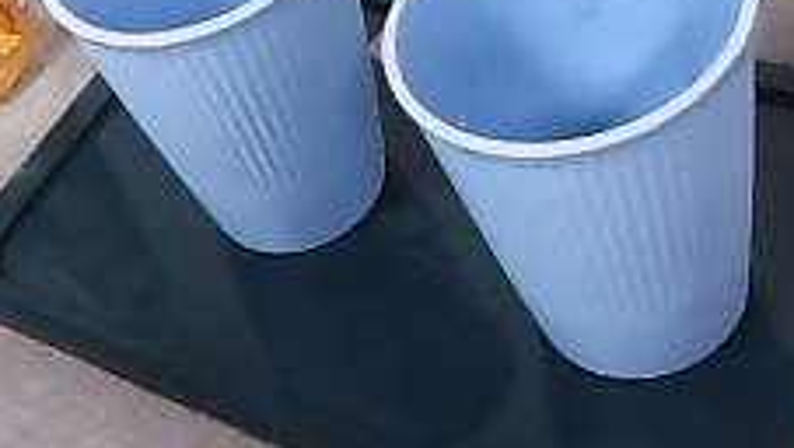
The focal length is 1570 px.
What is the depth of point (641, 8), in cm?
38.5
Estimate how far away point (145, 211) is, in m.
0.496
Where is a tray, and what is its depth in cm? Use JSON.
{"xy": [379, 355], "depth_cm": 43.6}
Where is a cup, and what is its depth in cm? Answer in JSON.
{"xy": [571, 40], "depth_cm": 39.9}
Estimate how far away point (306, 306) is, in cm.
45.4
